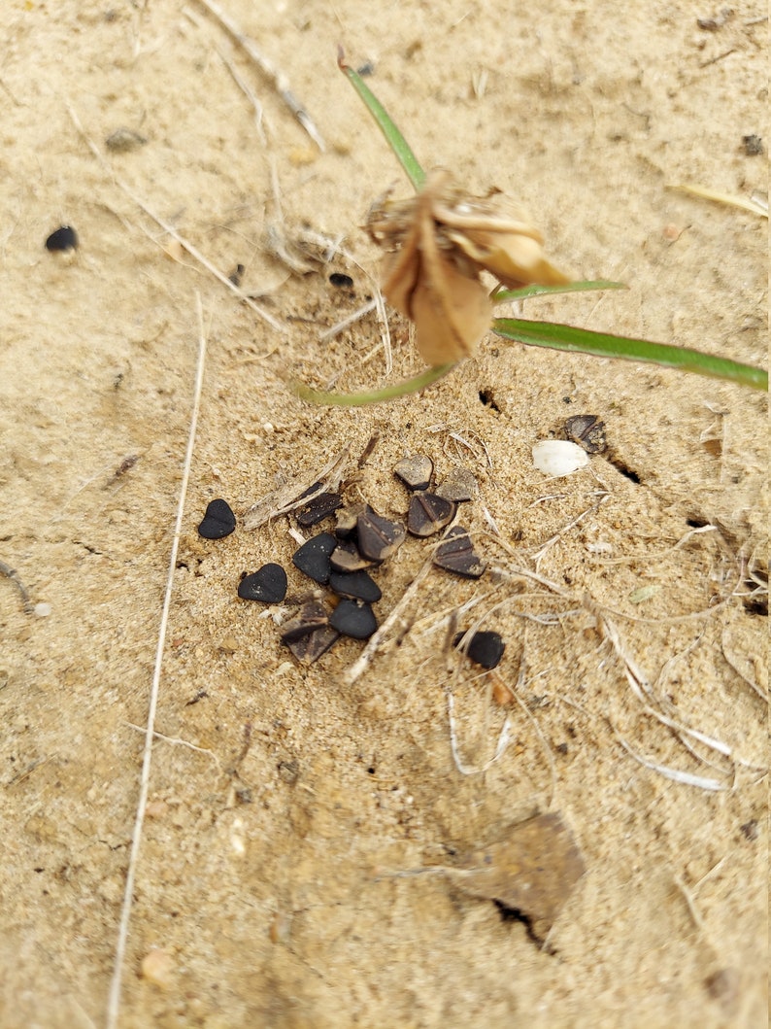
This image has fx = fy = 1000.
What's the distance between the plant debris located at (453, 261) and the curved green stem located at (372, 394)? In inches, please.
0.8 in
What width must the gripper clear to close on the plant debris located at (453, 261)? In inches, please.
0.8 in
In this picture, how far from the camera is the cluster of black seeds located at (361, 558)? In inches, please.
4.3 in
